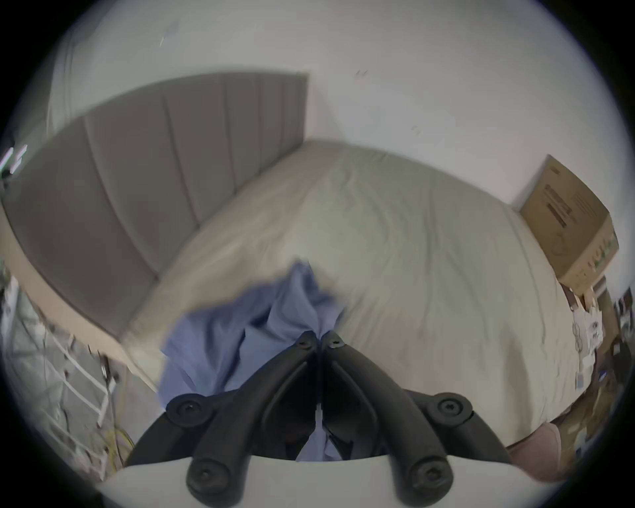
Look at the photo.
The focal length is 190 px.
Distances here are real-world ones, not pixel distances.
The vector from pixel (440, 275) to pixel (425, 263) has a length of 0.046 m.
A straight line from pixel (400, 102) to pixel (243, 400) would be 1.105 m long.
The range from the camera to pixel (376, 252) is 0.402 m.
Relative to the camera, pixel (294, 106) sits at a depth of 0.633 m.
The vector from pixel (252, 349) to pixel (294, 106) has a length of 0.860 m.
